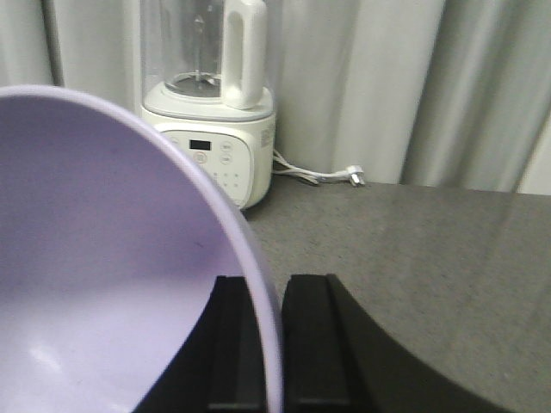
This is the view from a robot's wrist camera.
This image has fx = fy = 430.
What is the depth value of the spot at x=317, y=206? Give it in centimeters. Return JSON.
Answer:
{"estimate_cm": 72.8}
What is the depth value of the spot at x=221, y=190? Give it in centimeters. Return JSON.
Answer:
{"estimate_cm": 9.6}
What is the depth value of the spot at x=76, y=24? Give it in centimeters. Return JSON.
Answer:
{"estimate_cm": 69.9}
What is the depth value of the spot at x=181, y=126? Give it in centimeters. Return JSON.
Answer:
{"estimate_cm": 58.5}
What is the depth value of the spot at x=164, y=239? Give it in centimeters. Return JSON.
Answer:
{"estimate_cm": 14.4}
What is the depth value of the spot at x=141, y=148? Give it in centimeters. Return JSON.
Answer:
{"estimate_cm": 12.2}
